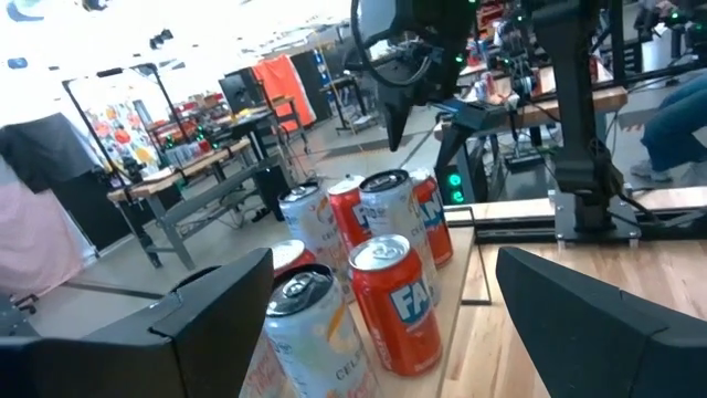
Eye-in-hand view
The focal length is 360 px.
If paint floods the photo upward from the bottom, does the pale can at (305, 206) stay clear of it longer than the silver can at (310, 326)?
=> Yes
If you push the pale can at (305, 206) sideways from its right side, as seen from the camera, does it move away from the gripper or toward the gripper?
=> Away from the gripper
